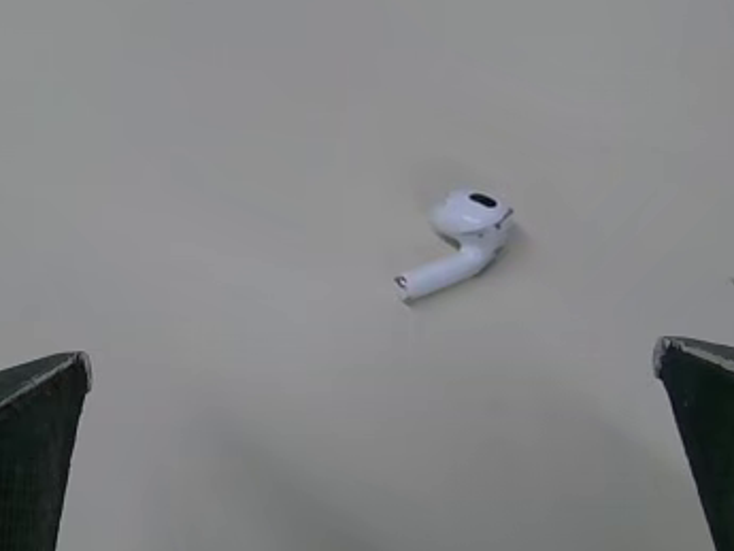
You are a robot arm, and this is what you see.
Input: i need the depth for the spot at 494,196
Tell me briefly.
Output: Close to 7.4in.
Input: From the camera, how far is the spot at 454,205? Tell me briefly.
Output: 7.2in.
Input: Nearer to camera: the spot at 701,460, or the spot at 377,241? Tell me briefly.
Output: Going with the spot at 701,460.
